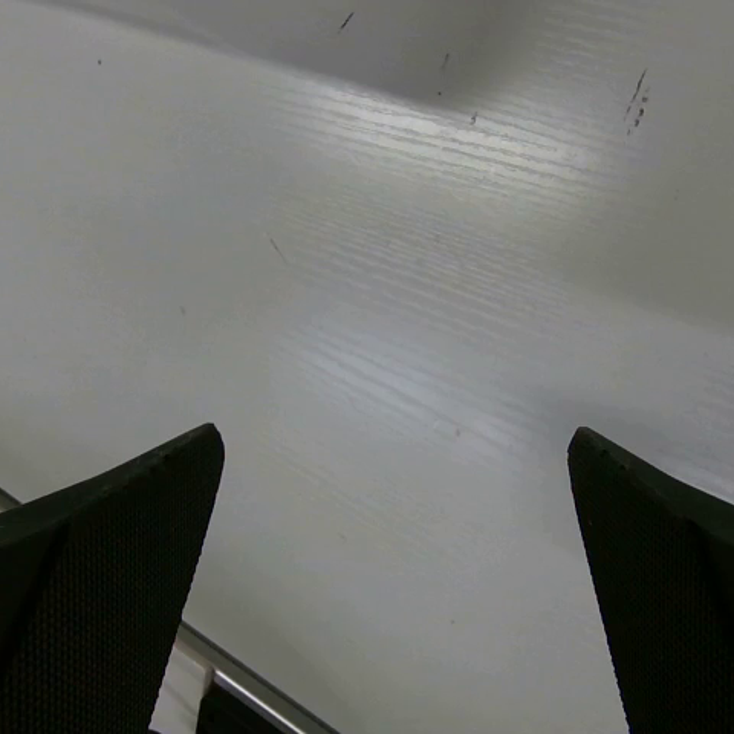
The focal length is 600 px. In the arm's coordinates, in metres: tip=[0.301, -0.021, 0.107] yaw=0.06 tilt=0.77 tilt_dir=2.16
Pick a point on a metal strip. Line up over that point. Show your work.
Metal strip: pixel (243, 690)
Where the gripper would land: (515, 361)
Gap right in the picture ~ -0.160 m
Gap up in the picture ~ -0.219 m
Picture right, in the arm's axes = (cos(yaw), sin(yaw)) = (cos(0.06), sin(0.06)) = (0.998, 0.060)
Picture up, in the arm's axes = (-sin(yaw), cos(yaw)) = (-0.060, 0.998)
Move = gap right * picture right + gap up * picture up = -0.160 * (0.998, 0.060) + (-0.219) * (-0.060, 0.998) = (-0.147, -0.228) m
Goal = tip + move = (0.301, -0.021) + (-0.147, -0.228) = (0.154, -0.249) m
Distance to move = sqrt((-0.147)**2 + (-0.228)**2) = 0.271 m
Lined up to begin with (within 0.02 m)? 0.271 >= 0.02, so no
